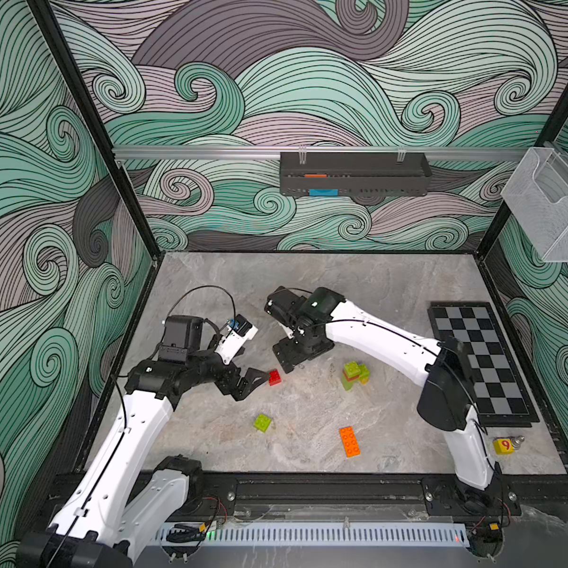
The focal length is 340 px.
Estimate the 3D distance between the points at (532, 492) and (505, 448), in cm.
10.4
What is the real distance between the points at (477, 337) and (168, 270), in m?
0.999
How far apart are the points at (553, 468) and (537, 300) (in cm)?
43.9
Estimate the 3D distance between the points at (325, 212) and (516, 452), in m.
0.835
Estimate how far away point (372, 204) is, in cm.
113.4
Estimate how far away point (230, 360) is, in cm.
66.4
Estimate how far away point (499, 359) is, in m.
0.926
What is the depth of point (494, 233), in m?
1.184
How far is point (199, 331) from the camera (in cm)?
62.5
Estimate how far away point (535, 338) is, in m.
1.003
